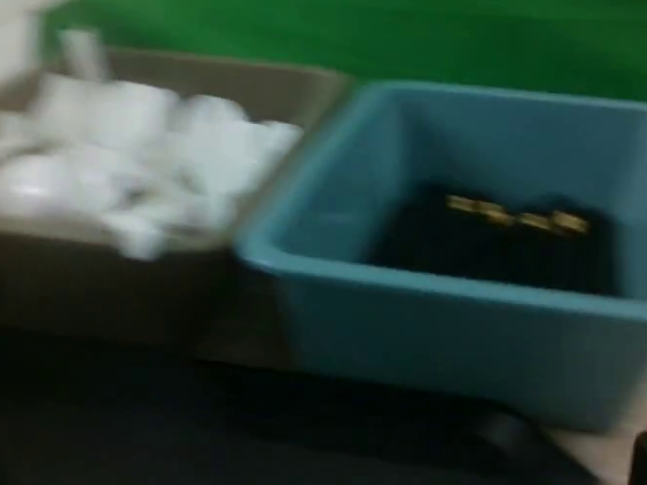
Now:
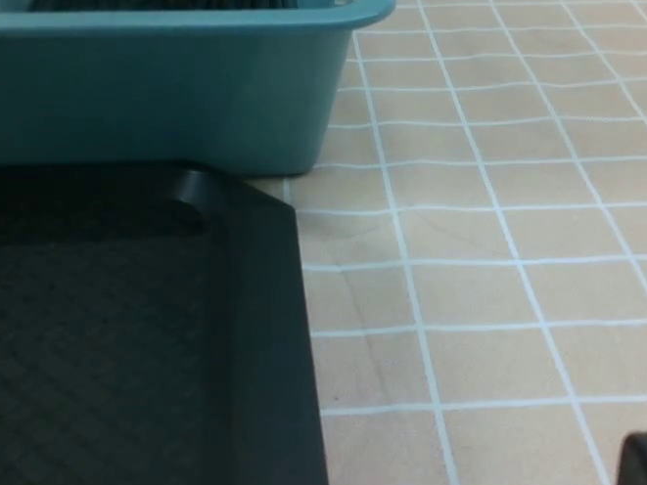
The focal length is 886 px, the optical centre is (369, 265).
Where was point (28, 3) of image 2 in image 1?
[386, 221]
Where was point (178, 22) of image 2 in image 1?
[530, 299]
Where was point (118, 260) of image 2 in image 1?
out of view
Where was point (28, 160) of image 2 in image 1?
[371, 376]
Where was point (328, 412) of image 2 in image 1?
out of view
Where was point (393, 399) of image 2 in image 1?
out of view
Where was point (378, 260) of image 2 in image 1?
out of view
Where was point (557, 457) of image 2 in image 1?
out of view
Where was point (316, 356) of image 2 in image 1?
out of view
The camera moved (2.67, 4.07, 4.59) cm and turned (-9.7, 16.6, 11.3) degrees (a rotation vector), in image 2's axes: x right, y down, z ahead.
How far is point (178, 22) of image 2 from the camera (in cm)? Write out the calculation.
Same point in image 1: (530, 299)
Lens distortion: small
Corrected for the turn = (530, 299) rotated by (9.7, -16.6, -11.3) degrees = (261, 142)
Disparity in y = 142 - 22 = 120 px
Pixels from centre = 142 - 265 = -123 px
Depth = (focal length * move down - pixels from centre * move ahead) / disparity = (886 * 4.07 - (-123) * 4.59) / 120 = (3606.02 - (-564.57)) / 120 = 4170.59 / 120 = 34.8 cm
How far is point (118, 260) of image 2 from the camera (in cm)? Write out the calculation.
Same point in image 1: out of view, so can't triangulate
Estimated depth: about 37.3 cm
